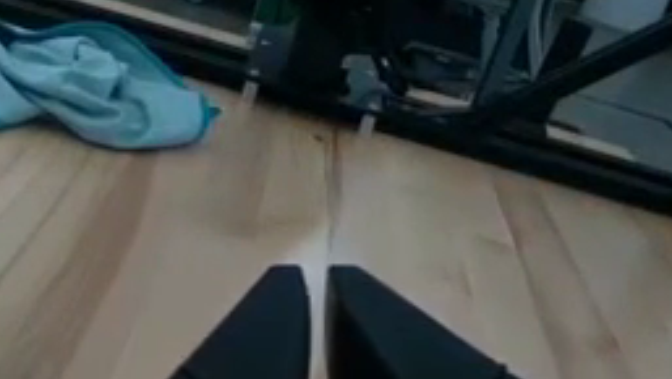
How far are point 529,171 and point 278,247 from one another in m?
0.347

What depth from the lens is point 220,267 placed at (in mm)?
480

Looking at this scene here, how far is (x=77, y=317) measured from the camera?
0.396 m

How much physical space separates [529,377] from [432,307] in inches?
2.76

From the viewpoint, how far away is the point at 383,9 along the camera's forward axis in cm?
72.4

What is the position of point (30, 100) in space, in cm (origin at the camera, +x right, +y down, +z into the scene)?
(-21.0, -6.1, 56.0)

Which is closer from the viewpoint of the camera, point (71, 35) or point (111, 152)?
point (111, 152)

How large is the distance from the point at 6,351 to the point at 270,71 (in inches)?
17.51

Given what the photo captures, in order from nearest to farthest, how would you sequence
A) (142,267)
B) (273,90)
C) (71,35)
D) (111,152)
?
(142,267) → (111,152) → (71,35) → (273,90)

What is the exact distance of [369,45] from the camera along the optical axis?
29.55 inches

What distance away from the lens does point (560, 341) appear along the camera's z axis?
20.82 inches

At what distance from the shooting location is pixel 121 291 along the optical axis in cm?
42.8

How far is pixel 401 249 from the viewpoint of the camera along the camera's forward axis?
1.885 feet

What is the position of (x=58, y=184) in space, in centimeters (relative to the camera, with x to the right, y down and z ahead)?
(-17.0, -0.3, 50.4)

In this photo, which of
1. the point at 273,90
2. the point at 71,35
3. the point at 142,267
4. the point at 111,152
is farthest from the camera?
the point at 273,90

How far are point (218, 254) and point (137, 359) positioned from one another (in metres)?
0.115

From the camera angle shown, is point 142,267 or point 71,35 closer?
point 142,267

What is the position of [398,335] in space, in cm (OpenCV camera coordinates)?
(0.6, 1.4, 8.5)

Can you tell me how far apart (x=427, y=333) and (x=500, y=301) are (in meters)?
0.477

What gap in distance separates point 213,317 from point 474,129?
0.422 meters

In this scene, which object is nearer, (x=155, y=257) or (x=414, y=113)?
(x=155, y=257)

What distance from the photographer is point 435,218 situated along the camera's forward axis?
64.0cm

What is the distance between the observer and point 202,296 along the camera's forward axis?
446mm
